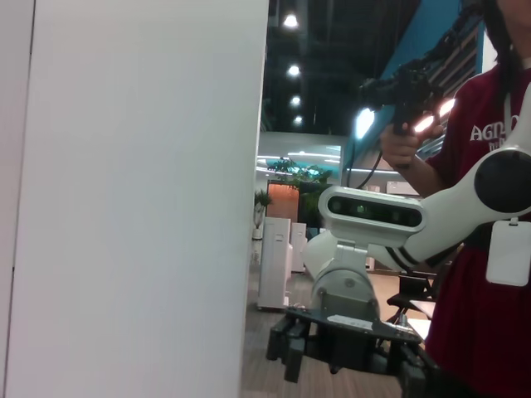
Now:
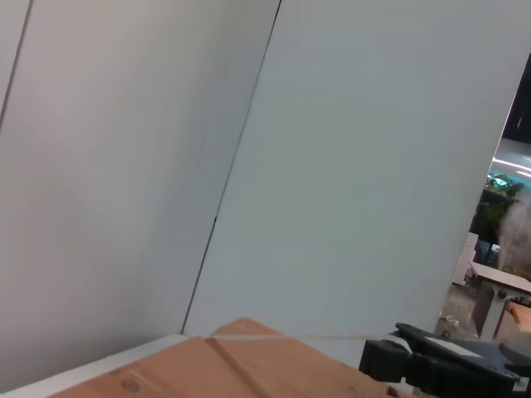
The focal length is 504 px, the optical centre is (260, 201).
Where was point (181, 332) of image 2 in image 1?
out of view
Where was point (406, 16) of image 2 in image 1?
[154, 59]
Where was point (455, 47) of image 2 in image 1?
[202, 82]
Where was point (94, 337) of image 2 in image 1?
out of view
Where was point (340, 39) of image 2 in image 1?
[99, 86]
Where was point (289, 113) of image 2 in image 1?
[66, 163]
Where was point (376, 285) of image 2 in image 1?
[186, 308]
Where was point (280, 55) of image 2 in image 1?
[42, 108]
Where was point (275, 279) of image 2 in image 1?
[90, 330]
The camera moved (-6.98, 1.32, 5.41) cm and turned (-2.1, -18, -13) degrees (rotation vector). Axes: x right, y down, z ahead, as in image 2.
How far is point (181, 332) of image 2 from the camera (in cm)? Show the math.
In image 1: out of view, so can't triangulate
Depth: about 92.6 cm
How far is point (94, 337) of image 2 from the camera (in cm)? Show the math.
In image 1: out of view, so can't triangulate
Depth: about 77.1 cm
